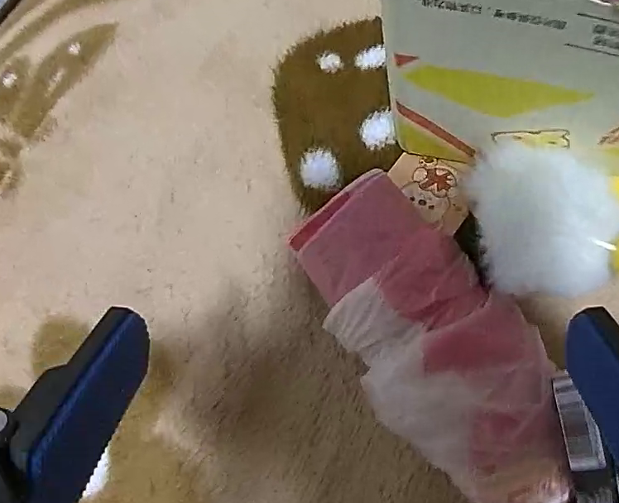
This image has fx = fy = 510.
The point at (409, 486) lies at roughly 17.0 cm from the camera.
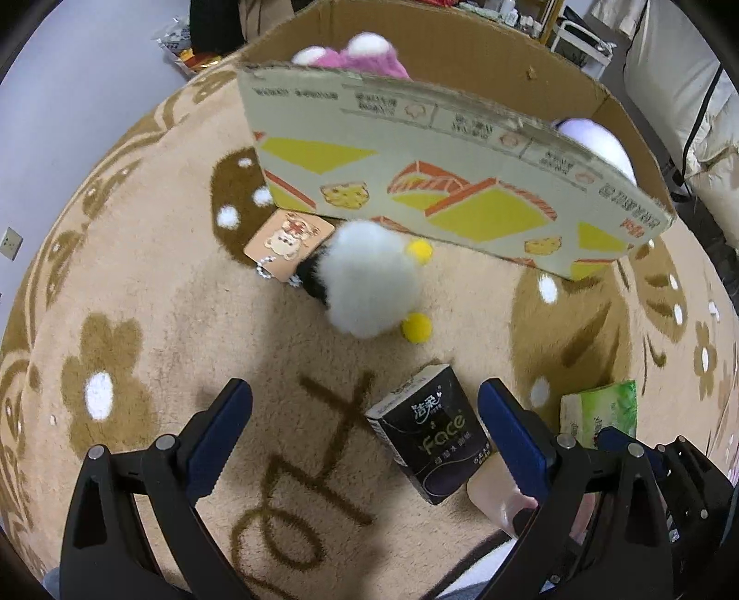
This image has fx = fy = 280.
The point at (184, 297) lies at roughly 15.6 cm from the camera.
